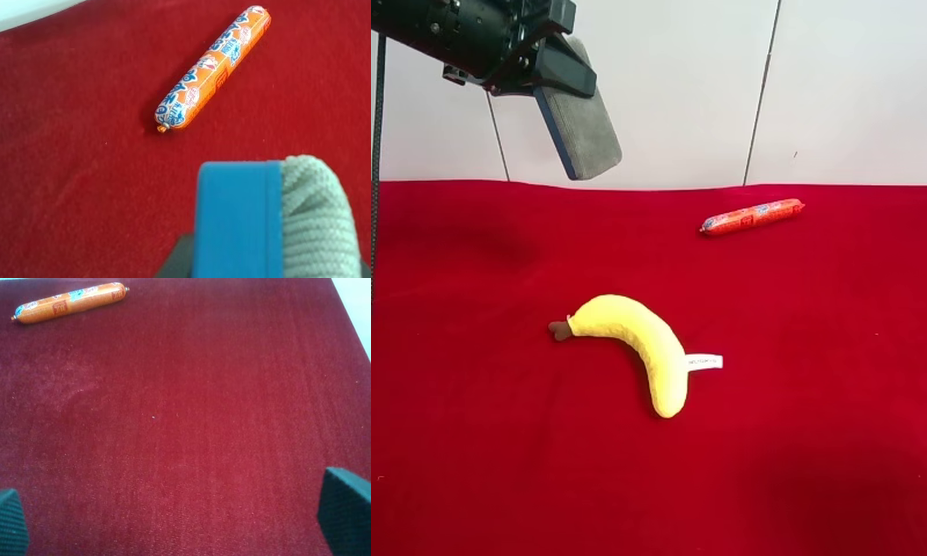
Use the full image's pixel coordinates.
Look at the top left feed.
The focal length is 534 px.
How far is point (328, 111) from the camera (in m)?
0.524
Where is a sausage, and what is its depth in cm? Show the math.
Location: (215, 69)
Opposite edges: (199, 59), (224, 81)
Span in pixels = √((224 - 199)² + (81 - 59)²) = 33 px
Real span ≈ 2.9 cm
Distance = focal length · real span / span in pixels = 534 · 2.9 / 33 = 46.9 cm
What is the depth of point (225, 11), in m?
0.519
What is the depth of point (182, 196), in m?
0.417
